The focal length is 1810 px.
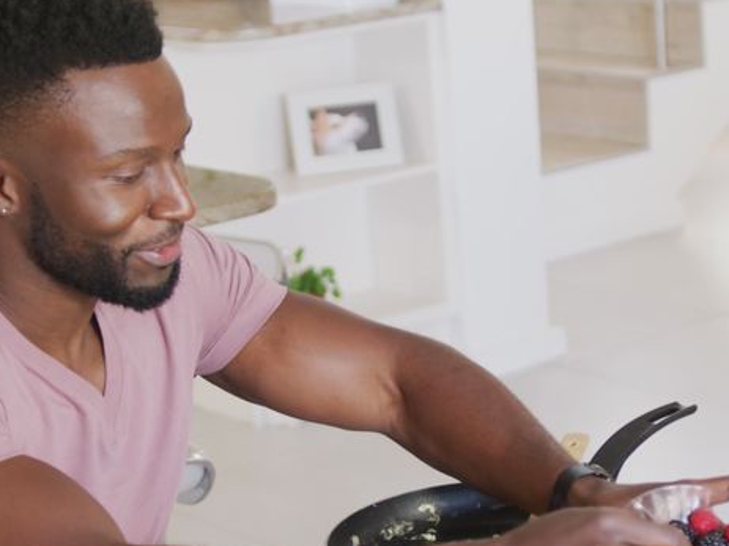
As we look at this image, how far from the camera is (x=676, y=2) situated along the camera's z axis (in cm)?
628

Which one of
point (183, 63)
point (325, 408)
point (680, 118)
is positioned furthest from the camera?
point (680, 118)

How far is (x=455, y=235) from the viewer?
4.71m

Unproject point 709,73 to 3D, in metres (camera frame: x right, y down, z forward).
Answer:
(1.19, -0.70, 6.23)

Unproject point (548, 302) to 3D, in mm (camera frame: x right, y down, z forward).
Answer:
(543, 88, 5328)

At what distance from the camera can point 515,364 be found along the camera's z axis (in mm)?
4822

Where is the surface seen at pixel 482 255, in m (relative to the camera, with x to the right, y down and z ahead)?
(0.31, -0.05, 4.75)

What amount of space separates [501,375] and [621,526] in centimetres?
340

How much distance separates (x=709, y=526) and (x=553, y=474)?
337mm

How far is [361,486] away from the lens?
4035 mm

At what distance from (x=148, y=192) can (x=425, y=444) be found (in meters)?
0.46

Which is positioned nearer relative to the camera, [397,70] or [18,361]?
[18,361]

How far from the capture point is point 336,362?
1.96 metres

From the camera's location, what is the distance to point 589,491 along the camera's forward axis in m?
1.64

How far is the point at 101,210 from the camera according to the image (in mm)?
1623

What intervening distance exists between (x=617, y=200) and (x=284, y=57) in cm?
174

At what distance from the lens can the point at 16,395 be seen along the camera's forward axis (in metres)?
1.59

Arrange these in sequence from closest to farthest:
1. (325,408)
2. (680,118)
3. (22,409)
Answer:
(22,409), (325,408), (680,118)

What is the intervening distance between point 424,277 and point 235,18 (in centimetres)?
86

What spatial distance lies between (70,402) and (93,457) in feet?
0.18

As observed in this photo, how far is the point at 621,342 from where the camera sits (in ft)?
16.2

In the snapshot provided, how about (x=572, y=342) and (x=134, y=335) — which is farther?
(x=572, y=342)

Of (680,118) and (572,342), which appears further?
(680,118)
